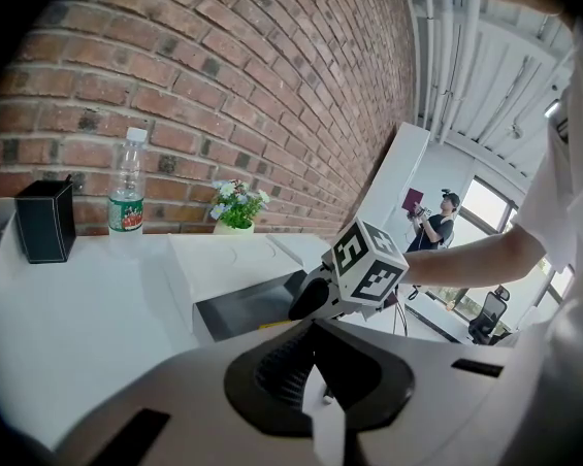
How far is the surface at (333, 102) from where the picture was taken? 51.5 centimetres.
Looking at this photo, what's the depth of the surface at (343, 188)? 97.3 centimetres.
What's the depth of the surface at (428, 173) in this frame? 168.6 centimetres.
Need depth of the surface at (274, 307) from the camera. 28.2 centimetres.
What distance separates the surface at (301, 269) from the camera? 34.5 centimetres.
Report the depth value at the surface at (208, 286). 18.6 centimetres.
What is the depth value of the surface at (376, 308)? 19.0 centimetres.
